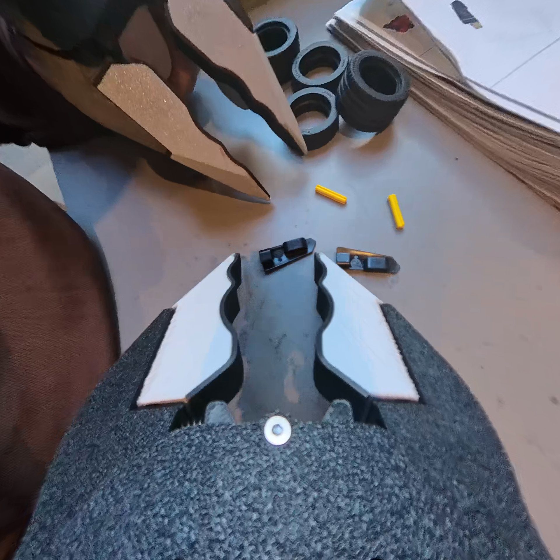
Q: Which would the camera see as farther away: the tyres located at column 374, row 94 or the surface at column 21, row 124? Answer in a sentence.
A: The more distant is the surface at column 21, row 124.
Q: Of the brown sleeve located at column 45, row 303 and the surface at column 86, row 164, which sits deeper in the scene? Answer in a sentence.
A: It's the surface at column 86, row 164.
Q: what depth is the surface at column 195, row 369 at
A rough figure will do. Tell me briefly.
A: 3 in from the camera.
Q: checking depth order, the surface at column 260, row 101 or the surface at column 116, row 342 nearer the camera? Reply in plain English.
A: The surface at column 260, row 101, by the look of it.
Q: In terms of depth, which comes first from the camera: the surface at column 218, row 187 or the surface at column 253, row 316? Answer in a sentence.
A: The closer one is the surface at column 253, row 316.
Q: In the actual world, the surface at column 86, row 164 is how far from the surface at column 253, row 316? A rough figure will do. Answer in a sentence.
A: My estimate is 8 in.
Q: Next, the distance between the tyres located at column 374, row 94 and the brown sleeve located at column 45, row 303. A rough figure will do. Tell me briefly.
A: About 10 in apart.
